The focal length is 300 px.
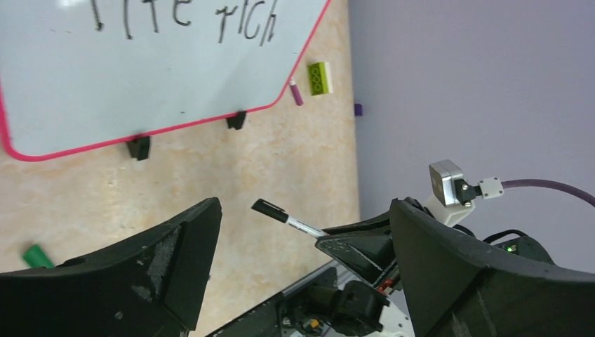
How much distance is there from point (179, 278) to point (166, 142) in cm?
31.6

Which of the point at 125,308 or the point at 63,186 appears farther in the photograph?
the point at 63,186

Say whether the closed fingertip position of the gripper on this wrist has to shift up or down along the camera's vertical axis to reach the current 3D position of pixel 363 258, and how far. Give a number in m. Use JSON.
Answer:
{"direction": "down", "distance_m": 0.082}

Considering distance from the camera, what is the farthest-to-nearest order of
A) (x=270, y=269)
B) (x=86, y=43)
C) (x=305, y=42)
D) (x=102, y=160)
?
(x=270, y=269)
(x=305, y=42)
(x=102, y=160)
(x=86, y=43)

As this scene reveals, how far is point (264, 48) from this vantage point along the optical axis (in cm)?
38.2

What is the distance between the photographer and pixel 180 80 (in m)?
0.318

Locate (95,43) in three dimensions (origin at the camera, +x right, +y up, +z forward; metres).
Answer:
(-0.158, 0.096, 0.230)

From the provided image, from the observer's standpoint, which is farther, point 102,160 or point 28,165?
point 102,160

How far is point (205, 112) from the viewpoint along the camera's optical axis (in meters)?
0.389

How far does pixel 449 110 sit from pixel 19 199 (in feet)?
2.524

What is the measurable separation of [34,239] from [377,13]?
83.1cm

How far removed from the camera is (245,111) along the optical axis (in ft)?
1.456

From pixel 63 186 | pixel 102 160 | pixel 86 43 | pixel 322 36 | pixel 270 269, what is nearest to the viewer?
pixel 86 43

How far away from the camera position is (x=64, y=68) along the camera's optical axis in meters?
0.227

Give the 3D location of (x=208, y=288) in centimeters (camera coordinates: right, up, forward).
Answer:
(-13.3, -17.0, 42.7)

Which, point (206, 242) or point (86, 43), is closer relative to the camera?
point (206, 242)

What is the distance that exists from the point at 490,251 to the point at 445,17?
0.772 m

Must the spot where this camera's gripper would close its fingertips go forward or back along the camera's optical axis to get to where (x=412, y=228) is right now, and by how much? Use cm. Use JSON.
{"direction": "back", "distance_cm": 3.3}

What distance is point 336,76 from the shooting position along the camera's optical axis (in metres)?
0.727

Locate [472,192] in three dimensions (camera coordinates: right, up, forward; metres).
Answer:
(0.175, -0.025, 0.310)

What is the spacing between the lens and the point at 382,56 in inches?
31.48

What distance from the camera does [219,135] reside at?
0.447m

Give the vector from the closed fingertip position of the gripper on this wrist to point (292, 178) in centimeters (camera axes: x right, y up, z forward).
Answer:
(-1.9, 0.0, 43.6)

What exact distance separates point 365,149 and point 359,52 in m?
0.270

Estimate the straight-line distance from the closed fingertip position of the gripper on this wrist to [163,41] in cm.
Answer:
22.0

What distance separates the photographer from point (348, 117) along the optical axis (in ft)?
2.518

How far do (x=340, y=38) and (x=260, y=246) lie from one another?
1.760ft
